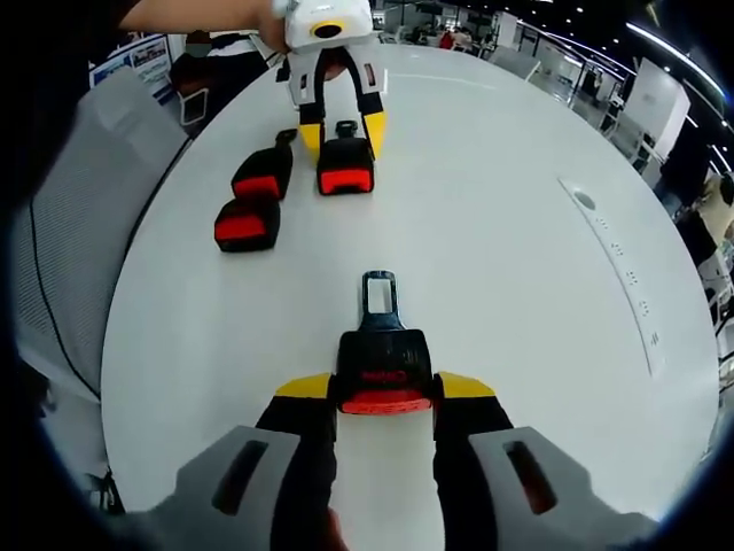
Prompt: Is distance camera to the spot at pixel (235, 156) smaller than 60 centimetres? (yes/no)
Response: yes

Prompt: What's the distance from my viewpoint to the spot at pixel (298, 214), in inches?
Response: about 8.2 inches

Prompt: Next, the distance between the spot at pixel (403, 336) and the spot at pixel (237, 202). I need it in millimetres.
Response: about 164 millimetres

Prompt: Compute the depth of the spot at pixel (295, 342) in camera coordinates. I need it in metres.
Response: about 0.150 metres

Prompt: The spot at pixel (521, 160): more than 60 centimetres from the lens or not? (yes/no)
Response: no

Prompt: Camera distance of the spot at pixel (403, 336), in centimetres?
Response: about 13.0 centimetres

